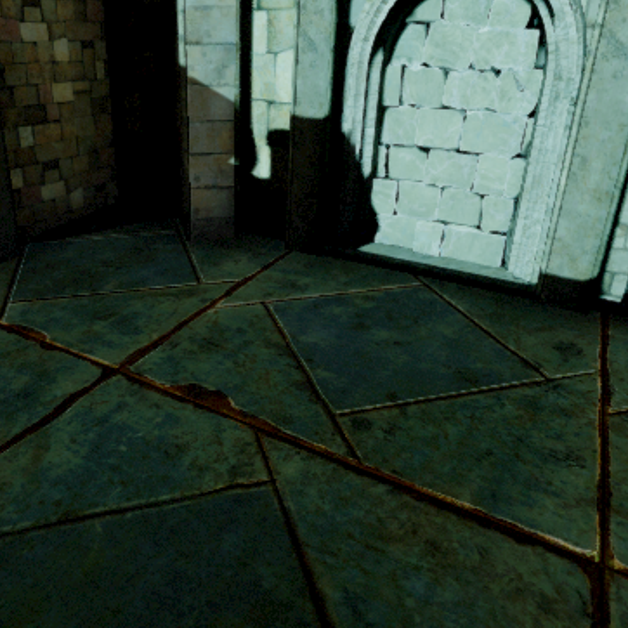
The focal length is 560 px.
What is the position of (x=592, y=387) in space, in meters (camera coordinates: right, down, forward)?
(2.53, 0.64, 5.70)

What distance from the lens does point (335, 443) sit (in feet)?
15.3

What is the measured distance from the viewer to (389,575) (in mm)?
3663

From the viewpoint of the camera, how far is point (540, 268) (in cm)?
709

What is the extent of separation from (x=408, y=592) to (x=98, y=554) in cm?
190

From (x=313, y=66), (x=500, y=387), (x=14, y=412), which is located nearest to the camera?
(x=14, y=412)

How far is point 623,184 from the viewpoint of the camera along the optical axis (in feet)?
21.0

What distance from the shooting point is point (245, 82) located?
7898 millimetres

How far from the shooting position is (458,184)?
7746 mm

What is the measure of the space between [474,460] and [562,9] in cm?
494

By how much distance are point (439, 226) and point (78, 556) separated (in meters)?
6.21

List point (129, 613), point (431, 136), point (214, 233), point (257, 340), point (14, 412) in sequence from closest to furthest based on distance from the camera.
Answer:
point (129, 613), point (14, 412), point (257, 340), point (431, 136), point (214, 233)

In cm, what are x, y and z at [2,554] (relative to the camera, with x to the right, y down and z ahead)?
(-197, 150, 343)

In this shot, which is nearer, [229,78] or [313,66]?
[313,66]

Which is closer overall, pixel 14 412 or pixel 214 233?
pixel 14 412

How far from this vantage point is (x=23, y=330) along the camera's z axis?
18.9 ft

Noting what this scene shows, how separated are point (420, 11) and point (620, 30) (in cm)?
229

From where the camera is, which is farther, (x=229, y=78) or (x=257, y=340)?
(x=229, y=78)

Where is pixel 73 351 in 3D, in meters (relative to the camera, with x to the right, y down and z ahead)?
(-2.49, 0.37, 5.50)

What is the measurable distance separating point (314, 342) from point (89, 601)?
11.0 feet

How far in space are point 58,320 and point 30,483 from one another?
254 centimetres

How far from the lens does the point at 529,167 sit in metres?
7.16

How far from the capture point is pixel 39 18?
7168mm
